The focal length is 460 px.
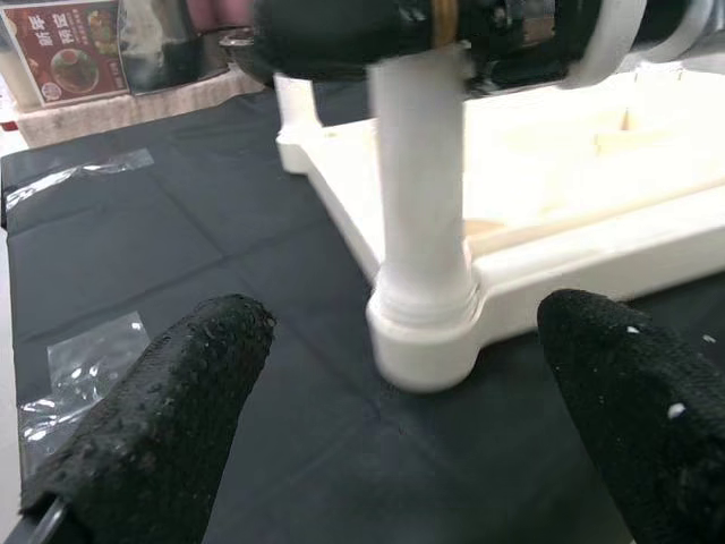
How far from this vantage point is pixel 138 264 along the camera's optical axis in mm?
386

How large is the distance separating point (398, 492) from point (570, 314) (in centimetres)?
13.4

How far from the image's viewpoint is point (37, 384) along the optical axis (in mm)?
276

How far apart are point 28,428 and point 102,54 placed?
1.097 meters

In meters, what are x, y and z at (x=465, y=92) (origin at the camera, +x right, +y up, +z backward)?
(0.035, 0.063, -0.163)

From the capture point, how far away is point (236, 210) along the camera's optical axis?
45.7 centimetres

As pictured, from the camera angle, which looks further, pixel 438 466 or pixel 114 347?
pixel 114 347

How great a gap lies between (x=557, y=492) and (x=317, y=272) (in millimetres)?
215

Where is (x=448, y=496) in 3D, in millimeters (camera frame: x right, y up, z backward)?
(34, -92, -187)

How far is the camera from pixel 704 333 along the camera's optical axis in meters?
0.242

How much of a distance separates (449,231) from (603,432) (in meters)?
0.127

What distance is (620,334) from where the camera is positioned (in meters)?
0.076

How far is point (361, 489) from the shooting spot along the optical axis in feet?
0.640

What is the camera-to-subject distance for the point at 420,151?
0.575 ft

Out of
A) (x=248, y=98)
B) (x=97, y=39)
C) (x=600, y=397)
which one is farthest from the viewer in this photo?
(x=97, y=39)

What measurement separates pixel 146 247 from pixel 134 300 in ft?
0.279

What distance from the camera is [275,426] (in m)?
0.229

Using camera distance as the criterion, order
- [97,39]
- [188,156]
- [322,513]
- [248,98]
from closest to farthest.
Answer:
[322,513] < [188,156] < [248,98] < [97,39]

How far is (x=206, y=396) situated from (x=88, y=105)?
4.083 ft

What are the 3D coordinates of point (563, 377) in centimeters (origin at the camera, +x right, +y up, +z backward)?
(4.0, -2.2, -9.3)

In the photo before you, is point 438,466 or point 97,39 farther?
point 97,39

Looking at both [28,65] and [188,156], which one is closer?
[188,156]

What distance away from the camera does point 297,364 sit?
0.866 feet
